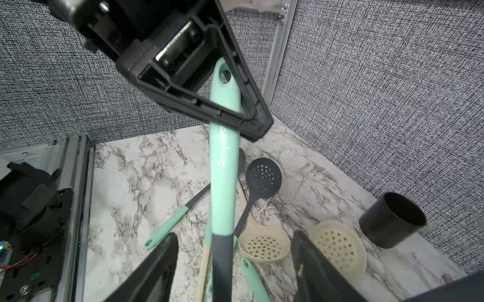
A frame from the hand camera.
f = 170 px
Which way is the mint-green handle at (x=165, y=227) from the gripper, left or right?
That's left.

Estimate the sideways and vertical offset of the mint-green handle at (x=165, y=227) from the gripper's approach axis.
You'd move 15.4 cm to the left and 22.0 cm down.

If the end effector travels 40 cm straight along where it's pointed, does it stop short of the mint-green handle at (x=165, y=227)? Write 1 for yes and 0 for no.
0

